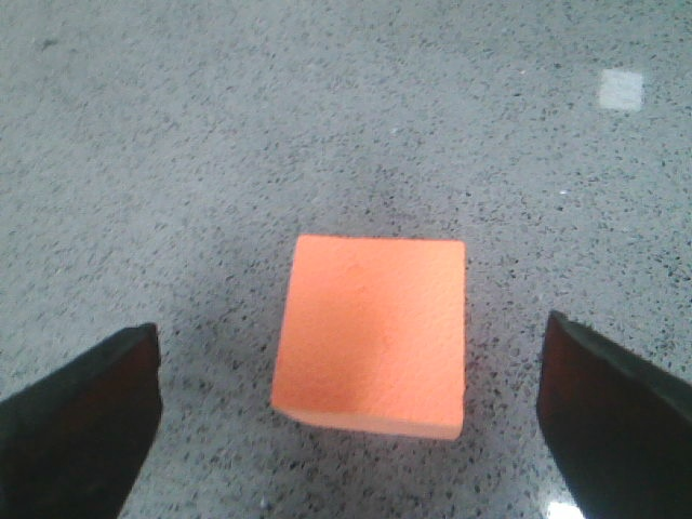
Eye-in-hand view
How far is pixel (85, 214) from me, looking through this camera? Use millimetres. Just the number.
281
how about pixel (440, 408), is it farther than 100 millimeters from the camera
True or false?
true
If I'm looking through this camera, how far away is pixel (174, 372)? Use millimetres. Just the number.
240
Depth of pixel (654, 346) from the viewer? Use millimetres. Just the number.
217
